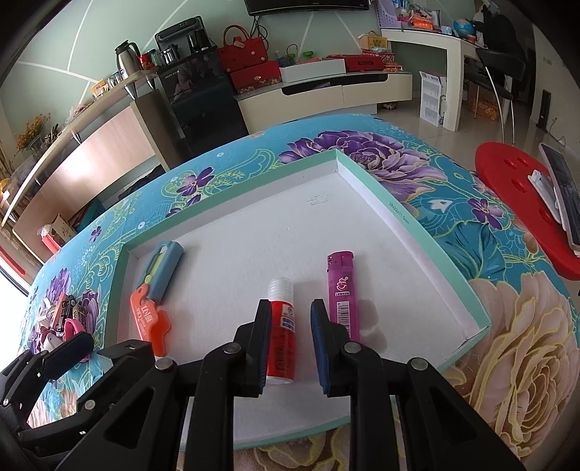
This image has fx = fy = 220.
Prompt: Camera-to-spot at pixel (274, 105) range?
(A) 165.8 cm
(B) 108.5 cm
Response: (B) 108.5 cm

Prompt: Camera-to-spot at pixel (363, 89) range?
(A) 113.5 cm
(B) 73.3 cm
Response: (A) 113.5 cm

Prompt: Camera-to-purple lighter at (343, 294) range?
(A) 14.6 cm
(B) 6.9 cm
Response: (A) 14.6 cm

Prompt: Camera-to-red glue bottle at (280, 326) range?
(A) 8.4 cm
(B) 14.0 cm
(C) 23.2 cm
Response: (B) 14.0 cm

